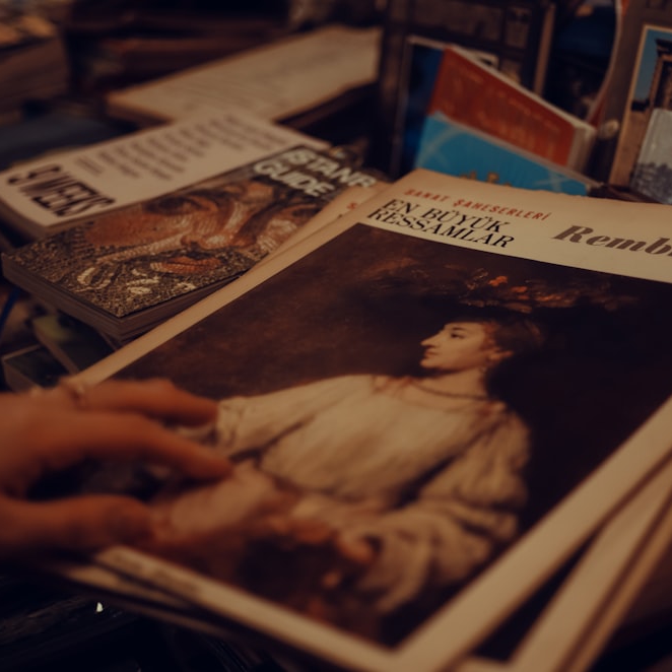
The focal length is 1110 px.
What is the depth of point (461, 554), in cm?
37.4
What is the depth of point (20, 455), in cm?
39.7
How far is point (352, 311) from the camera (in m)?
0.486
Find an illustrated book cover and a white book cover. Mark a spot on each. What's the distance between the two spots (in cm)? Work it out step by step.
Illustrated book cover: at (179, 243), depth ≈ 58.1 cm
White book cover: at (130, 169), depth ≈ 67.0 cm
Offset in the image plane ≈ 6.9 cm
Depth offset = 67.0 - 58.1 = 8.9 cm
Distance = √(offset in the image plane² + depth offset²) = √(6.9² + 8.9²) = 11.3 cm
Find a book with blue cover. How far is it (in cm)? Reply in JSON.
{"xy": [490, 159], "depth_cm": 61.6}
